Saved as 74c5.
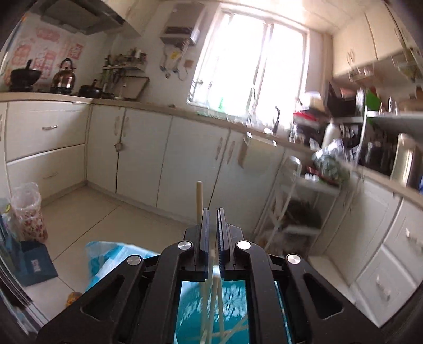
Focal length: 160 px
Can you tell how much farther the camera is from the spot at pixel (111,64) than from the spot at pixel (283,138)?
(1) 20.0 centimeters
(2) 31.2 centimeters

2

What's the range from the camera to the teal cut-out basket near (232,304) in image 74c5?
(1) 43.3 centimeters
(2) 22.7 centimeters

2

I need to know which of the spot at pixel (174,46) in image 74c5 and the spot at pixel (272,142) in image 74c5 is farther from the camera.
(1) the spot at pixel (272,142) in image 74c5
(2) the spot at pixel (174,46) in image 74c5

2

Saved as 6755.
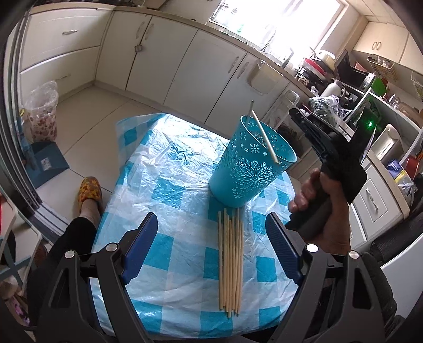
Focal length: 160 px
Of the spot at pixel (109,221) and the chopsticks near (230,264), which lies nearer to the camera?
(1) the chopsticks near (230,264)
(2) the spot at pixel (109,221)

2

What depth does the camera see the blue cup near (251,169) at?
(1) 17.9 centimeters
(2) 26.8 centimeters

2

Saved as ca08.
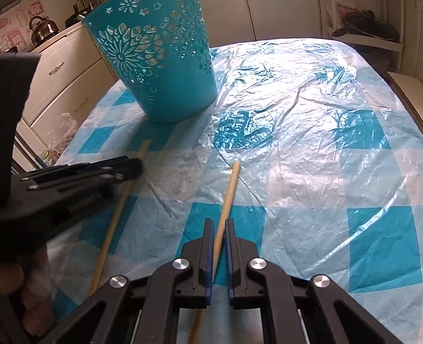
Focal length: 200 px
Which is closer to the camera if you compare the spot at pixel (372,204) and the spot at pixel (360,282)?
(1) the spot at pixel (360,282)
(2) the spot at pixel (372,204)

1

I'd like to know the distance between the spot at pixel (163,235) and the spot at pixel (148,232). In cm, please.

1.6 centimeters.

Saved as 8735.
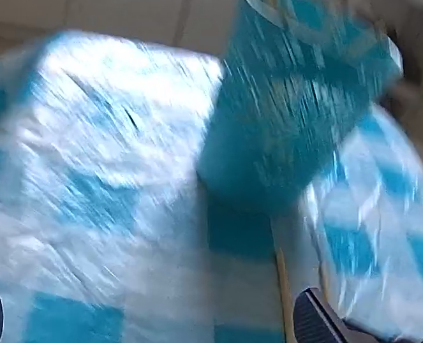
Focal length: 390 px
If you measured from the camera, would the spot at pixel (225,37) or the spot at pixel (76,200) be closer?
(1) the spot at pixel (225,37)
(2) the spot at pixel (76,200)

2

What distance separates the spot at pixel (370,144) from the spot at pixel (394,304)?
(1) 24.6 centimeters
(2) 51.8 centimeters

1

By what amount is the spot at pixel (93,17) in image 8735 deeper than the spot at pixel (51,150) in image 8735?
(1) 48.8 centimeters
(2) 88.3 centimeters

2

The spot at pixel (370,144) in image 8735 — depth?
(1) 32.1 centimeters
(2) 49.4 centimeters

2

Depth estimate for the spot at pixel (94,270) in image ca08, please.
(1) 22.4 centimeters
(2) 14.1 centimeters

2

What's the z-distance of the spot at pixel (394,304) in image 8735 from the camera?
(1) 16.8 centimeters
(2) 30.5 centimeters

2

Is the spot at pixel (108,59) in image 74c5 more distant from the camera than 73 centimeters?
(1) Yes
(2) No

1

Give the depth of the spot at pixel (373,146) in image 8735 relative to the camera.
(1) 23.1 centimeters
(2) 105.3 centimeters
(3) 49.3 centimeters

3

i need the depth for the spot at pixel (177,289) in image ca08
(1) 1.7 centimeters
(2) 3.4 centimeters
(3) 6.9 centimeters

3

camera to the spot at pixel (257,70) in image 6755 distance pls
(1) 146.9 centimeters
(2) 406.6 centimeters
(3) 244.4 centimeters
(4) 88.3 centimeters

4

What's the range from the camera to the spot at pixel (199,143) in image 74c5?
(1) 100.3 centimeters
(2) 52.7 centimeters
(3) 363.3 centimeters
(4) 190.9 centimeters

1

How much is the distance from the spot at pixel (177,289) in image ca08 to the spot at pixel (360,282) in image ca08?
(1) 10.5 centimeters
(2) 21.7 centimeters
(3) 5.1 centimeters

1

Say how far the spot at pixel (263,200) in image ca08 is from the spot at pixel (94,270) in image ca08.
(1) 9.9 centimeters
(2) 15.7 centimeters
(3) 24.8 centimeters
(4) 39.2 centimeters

2

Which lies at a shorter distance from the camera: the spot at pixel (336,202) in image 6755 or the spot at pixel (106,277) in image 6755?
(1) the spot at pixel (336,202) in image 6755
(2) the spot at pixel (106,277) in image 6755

2

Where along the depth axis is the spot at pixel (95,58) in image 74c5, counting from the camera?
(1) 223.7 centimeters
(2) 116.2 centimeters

2

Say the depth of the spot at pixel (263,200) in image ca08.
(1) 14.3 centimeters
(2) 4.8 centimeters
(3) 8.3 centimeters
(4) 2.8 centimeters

1

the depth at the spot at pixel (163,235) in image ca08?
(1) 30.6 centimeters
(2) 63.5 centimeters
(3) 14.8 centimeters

3

